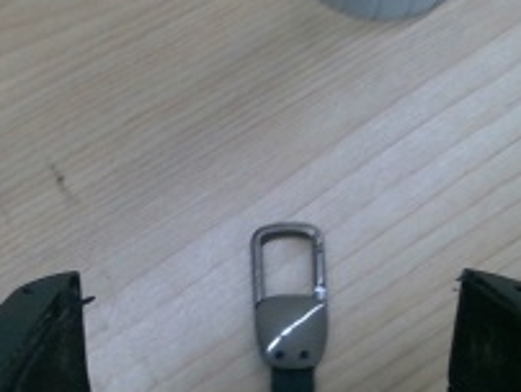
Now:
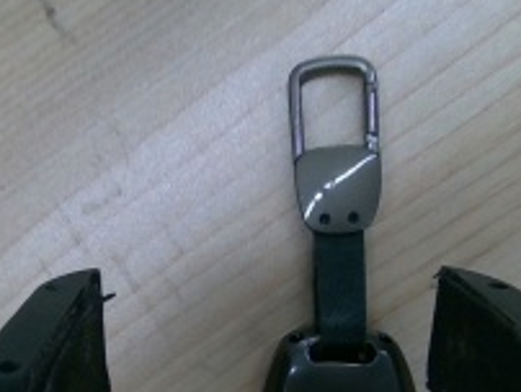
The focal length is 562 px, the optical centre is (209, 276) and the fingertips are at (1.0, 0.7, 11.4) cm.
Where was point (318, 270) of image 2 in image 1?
out of view
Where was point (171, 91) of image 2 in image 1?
[155, 245]
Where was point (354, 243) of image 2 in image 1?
[305, 379]
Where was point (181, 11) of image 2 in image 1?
[166, 183]
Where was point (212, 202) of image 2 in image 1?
[185, 339]
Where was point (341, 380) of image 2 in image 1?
out of view
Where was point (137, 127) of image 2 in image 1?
[125, 273]
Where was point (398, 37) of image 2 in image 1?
[340, 210]
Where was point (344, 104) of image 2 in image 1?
[297, 261]
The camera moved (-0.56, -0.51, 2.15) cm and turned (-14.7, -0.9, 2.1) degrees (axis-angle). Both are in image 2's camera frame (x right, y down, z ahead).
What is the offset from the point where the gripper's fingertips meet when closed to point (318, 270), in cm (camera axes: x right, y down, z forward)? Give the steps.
Same point in image 1: out of view, so can't triangulate
Depth ≈ 13.9 cm
Right of the camera = (x − centre x) × depth / focal length = (318 − 209) × 13.9 / 562 = 2.7 cm
Down from the camera = (y − centre y) × depth / focal length = (270 − 276) × 13.9 / 562 = -0.1 cm
Offset = (right, down, depth) − fingertips = (2.7, -0.1, 13.9) − (1.0, 0.7, 11.4) = (1.7, -0.8, 2.5) cm
Is that point where the fingertips would close? no
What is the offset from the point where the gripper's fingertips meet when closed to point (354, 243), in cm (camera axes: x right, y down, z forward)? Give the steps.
Same point in image 1: (305, 379)
Lens distortion: small
With the camera's turn undone = (305, 379) rotated by (14.7, 0.9, -2.1) degrees = (314, 230)
Disparity in x = 314 − 354 = -40 px
Pixels from centre = 314 − 209 = 105 px
Depth = (focal length × move right − pixels from centre × move ahead) / disparity = (562 × (-0.56) − 105 × 2.15) / (-40) = (-314.72 − 225.75) / (-40) = -540.47 / (-40) = 13.5 cm
Right of the camera = (x − centre x) × depth / focal length = (354 − 209) × 13.5 / 562 = 3.5 cm
Down from the camera = (y − centre y) × depth / focal length = (243 − 276) × 13.5 / 562 = -0.8 cm
Offset = (right, down, depth) − fingertips = (3.5, -0.8, 13.5) − (1.0, 0.7, 11.4) = (2.5, -1.5, 2.1) cm
Is that point where the fingertips would close? no
